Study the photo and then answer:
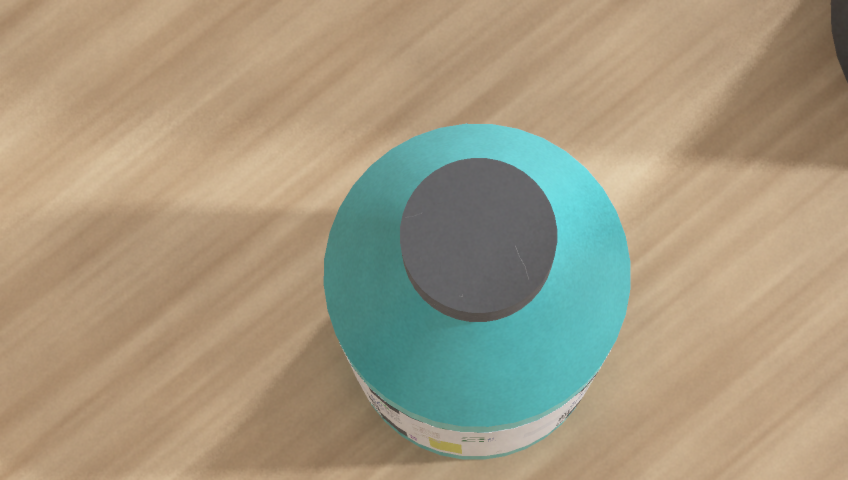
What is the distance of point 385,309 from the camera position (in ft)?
1.316

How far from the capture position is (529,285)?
1.222 ft

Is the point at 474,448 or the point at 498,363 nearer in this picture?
the point at 498,363

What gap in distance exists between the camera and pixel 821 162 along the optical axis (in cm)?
52.8

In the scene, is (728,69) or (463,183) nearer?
(463,183)

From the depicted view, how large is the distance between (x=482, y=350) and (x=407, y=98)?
0.497 feet

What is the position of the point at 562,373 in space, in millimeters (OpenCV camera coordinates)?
(29, 28, 409)

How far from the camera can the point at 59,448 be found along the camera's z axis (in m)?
0.519

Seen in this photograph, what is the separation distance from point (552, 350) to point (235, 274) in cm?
14.6

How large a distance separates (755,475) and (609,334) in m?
0.118

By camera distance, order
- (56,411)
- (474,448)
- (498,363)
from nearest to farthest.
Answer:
(498,363) < (474,448) < (56,411)

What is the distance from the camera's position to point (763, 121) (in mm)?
530

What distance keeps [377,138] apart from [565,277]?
0.477 ft

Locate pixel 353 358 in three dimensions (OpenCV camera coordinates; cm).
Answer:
(-1.5, 2.5, 41.5)

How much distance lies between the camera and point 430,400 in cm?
41.0

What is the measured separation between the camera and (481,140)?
0.416 meters

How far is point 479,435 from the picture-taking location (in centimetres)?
43.5
